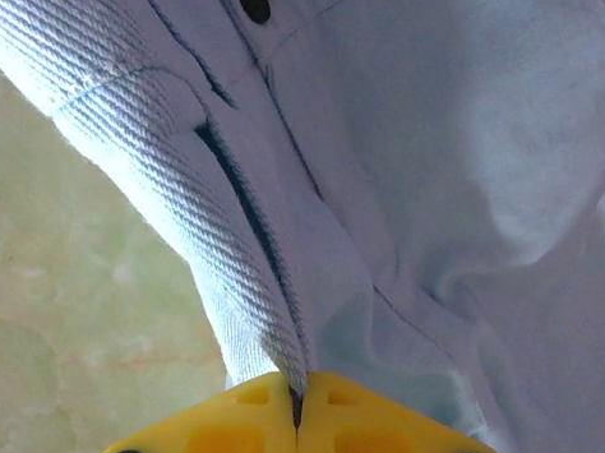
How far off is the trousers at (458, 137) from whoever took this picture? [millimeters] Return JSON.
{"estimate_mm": 265}
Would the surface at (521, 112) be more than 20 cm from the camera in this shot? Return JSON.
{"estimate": true}
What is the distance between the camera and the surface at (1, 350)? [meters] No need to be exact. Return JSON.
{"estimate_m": 0.19}
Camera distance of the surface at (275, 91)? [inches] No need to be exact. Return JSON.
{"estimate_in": 9}
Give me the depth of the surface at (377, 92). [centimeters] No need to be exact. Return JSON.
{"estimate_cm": 25}
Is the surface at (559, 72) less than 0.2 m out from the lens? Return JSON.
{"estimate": false}
